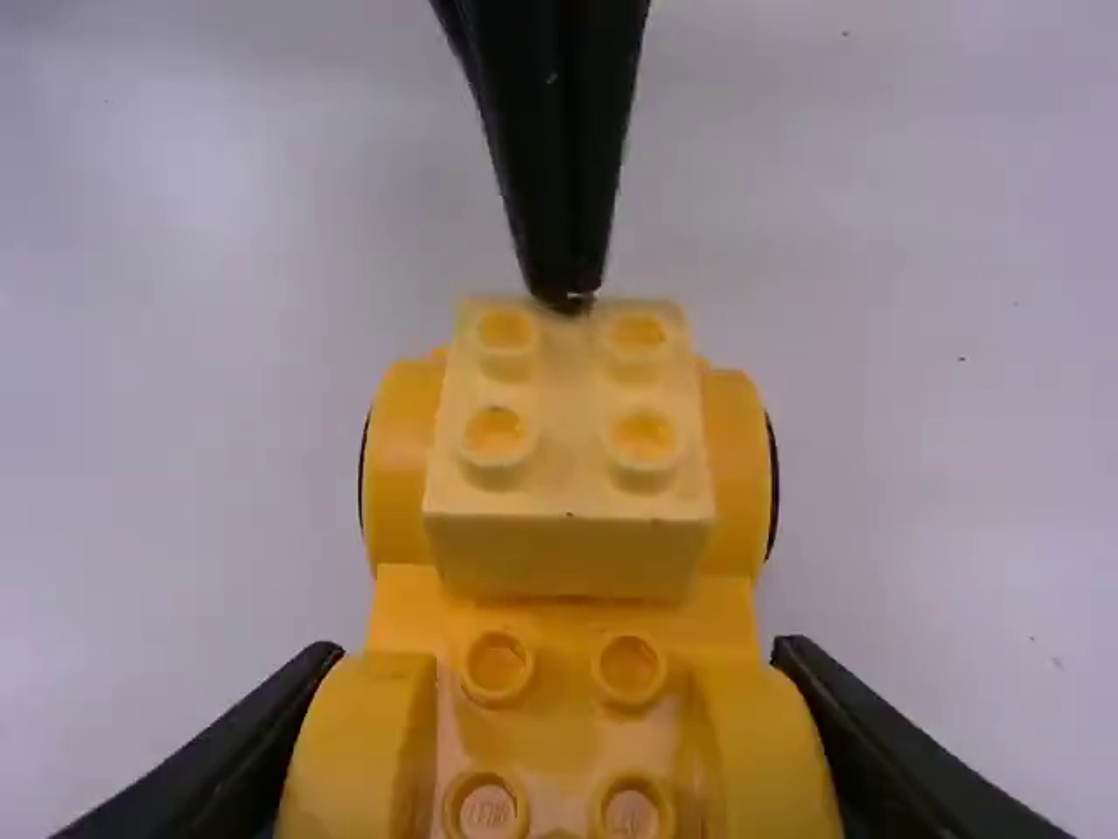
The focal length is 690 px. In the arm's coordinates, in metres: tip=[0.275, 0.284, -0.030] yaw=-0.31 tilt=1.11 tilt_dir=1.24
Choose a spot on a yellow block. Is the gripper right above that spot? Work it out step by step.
Yellow block: pixel (568, 462)
Going straight down, the gripper lands at: (566, 679)
Error right in the image ≈ -0.001 m
Error up in the image ≈ 0.014 m
Image right, in the arm's axes = (cos(yaw), sin(yaw)) = (cos(-0.31), sin(-0.31)) = (0.952, -0.305)
Image up, in the arm's axes = (-sin(yaw), cos(yaw)) = (0.305, 0.952)
Move = error right * image right + error up * image up = -0.001 * (0.952, -0.305) + 0.014 * (0.305, 0.952) = (0.003, 0.014) m
Goal = tip + move = (0.275, 0.284) + (0.003, 0.014) = (0.278, 0.298) m
Distance to move = sqrt(0.003^2 + 0.014^2) = 0.014 m
Lined up (within 0.02 m)? 0.014 < 0.02, so yes
